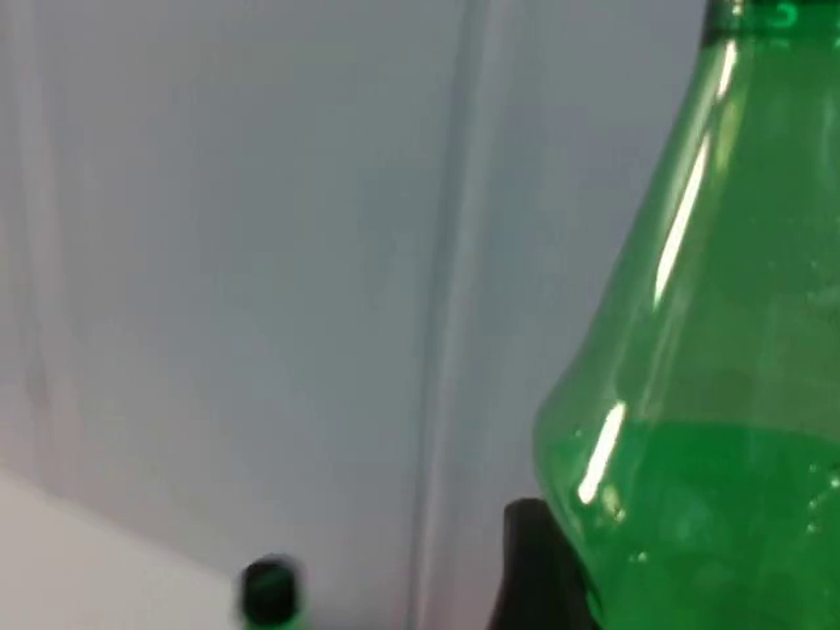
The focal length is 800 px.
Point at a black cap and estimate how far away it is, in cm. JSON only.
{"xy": [269, 603], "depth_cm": 36.4}
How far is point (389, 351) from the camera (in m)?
0.52
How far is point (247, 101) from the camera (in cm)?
49.2
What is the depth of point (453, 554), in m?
0.57
